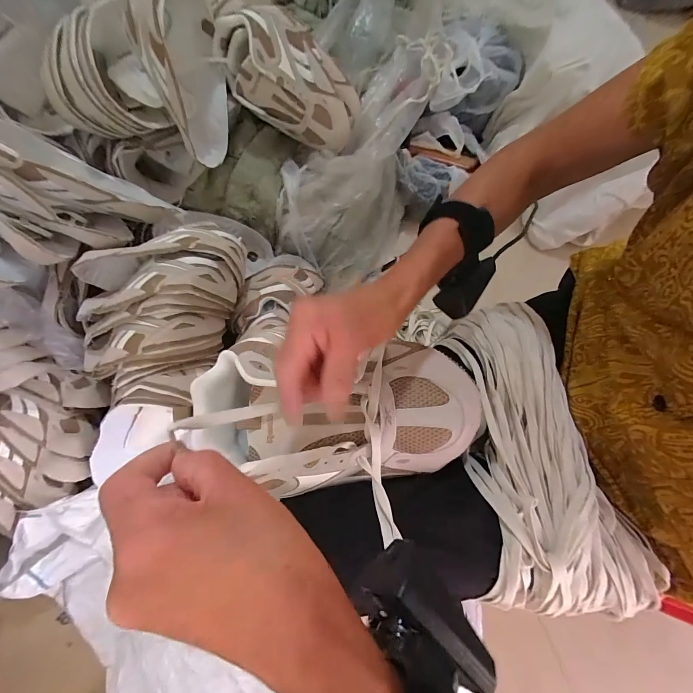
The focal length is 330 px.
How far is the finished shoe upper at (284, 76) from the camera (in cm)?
64.5
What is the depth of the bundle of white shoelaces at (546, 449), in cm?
32.0
